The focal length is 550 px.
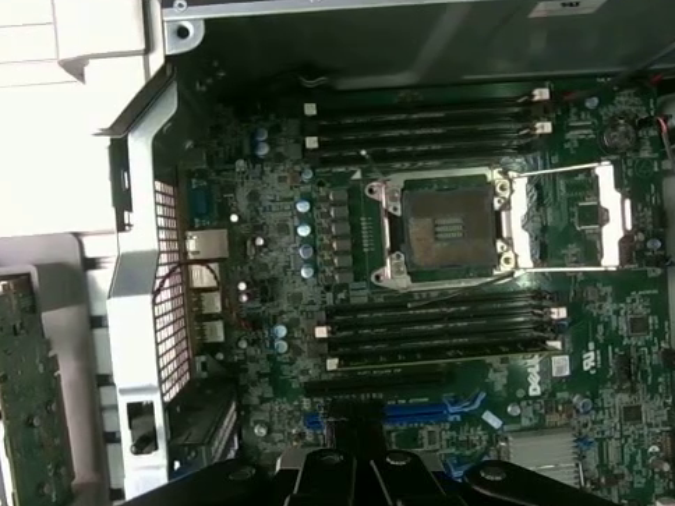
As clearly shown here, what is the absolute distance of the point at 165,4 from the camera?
197 mm

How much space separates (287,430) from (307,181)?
160 millimetres

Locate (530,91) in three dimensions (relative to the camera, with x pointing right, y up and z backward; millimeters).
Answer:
(121, 101, -346)

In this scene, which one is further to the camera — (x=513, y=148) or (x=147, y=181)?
(x=513, y=148)

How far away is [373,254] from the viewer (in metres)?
0.351

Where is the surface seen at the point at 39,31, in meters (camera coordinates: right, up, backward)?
(-0.199, 0.148, -0.359)

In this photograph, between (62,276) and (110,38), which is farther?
(62,276)

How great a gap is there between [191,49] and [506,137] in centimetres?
22.0

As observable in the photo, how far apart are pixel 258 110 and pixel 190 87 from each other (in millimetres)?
106

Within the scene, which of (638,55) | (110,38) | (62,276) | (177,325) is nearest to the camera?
(110,38)

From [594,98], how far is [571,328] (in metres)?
0.149

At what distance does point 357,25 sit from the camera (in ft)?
0.766

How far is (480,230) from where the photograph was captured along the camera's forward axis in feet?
1.156

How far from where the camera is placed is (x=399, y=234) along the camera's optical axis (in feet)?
1.150

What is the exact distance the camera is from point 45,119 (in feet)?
1.182

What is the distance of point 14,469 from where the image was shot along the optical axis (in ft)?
0.933

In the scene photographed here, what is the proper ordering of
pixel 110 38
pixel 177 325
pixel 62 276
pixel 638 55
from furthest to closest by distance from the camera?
1. pixel 62 276
2. pixel 638 55
3. pixel 177 325
4. pixel 110 38

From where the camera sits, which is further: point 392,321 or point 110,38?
point 392,321

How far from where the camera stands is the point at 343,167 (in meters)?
0.349

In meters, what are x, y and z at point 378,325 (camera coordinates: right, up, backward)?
(0.026, -0.046, -0.351)

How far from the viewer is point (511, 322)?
1.160ft

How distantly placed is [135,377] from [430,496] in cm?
13.9

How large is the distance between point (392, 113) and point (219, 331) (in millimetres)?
173
